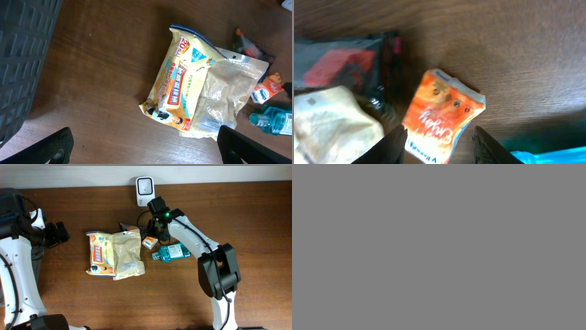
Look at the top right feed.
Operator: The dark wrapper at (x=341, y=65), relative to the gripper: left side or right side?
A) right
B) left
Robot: B
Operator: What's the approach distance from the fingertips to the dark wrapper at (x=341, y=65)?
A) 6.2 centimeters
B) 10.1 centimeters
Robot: A
